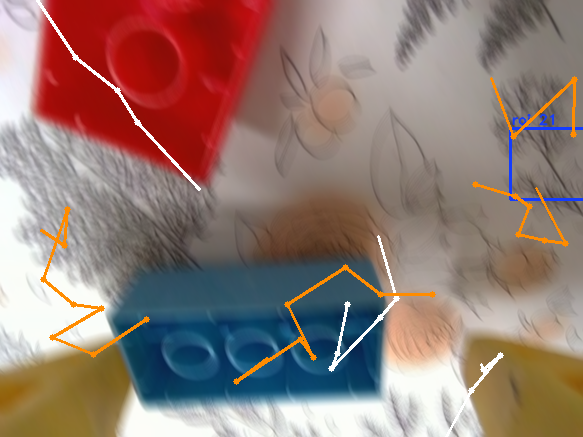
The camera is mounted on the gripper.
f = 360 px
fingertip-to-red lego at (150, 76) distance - 7.3 centimetres.
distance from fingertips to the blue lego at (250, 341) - 1.3 centimetres.
